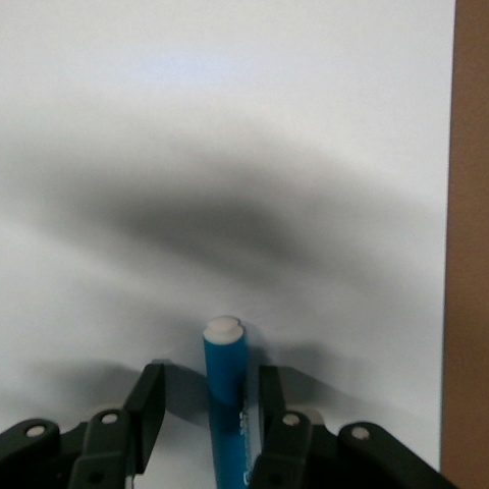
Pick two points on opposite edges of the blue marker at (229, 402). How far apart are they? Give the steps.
Actual size ≈ 1.4 cm
Opposite edges: (209, 403), (244, 402)
Apparent size = √((244 − 209)² + (403 − 402)²) = 35 px
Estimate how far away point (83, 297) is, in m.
0.156
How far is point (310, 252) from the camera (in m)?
0.151
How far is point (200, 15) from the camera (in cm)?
13.4
